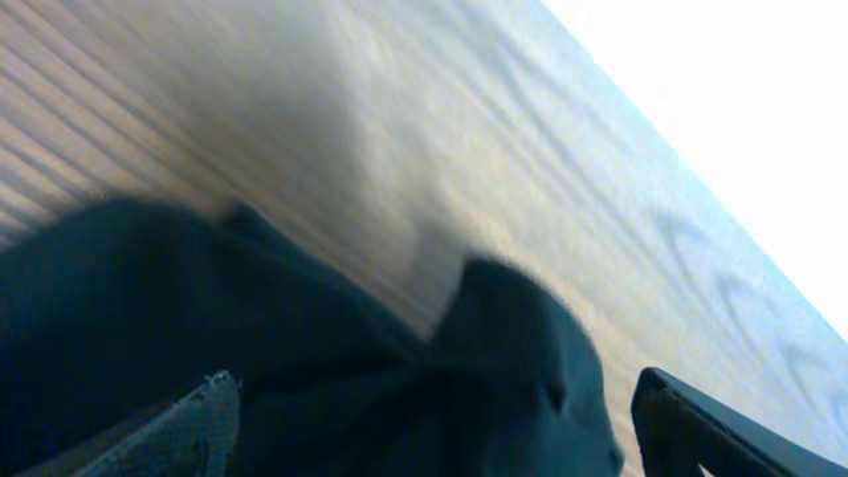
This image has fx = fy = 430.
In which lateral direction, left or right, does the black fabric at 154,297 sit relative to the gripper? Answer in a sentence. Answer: The black fabric at 154,297 is positioned to the gripper's left.
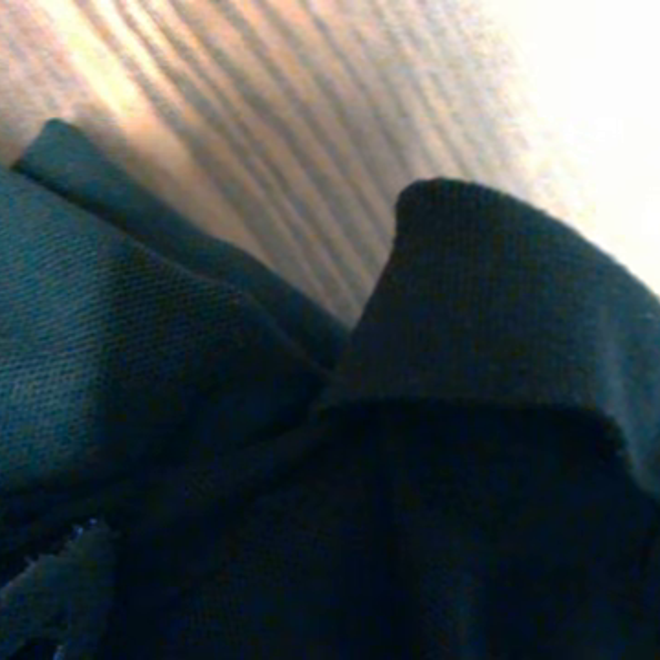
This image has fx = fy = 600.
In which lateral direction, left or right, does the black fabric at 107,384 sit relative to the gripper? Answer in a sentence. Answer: The black fabric at 107,384 is positioned to the gripper's left.
